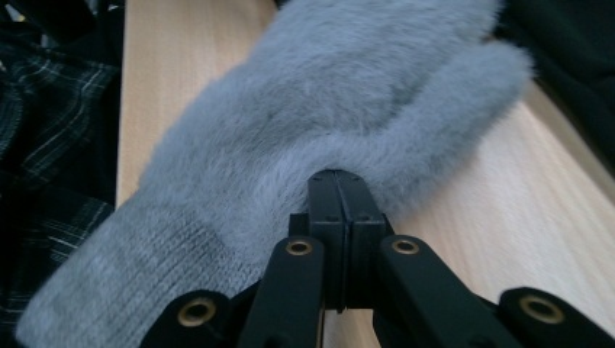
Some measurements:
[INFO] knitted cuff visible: yes
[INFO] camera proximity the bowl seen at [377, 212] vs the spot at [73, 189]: no bowl in this image
